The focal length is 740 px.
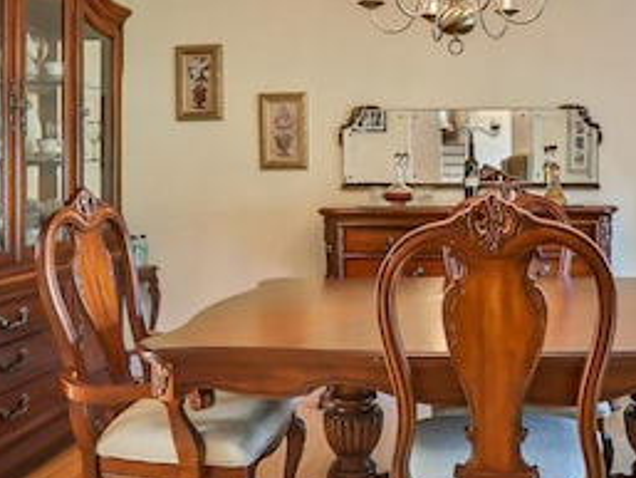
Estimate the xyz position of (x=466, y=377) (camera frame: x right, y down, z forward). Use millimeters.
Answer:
(311, 285, 1512)

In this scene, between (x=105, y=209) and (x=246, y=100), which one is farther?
(x=246, y=100)

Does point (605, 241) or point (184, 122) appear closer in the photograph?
point (605, 241)

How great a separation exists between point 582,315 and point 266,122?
260 centimetres

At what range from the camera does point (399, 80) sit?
3.98m

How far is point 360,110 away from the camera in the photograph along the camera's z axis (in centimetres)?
403

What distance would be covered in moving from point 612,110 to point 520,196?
5.30ft

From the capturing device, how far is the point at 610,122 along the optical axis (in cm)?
373

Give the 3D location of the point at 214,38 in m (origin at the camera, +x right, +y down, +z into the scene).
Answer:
(-0.55, -1.12, 4.22)

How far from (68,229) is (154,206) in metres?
2.18

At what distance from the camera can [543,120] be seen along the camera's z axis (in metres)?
3.79

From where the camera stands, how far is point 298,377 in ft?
5.83

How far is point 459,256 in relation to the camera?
1489 millimetres

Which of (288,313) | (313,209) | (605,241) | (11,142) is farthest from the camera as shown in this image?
(313,209)

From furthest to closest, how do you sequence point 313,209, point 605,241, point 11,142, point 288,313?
point 313,209 → point 605,241 → point 11,142 → point 288,313

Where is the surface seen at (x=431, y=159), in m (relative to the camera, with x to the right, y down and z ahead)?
(0.63, -0.44, 3.97)

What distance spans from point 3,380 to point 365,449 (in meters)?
1.38

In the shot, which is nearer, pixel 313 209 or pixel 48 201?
pixel 48 201

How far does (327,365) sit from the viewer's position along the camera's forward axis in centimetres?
175

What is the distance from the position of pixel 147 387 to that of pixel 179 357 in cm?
22

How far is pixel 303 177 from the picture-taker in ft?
13.7

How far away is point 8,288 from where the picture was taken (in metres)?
2.87

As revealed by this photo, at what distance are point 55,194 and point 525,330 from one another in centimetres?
244
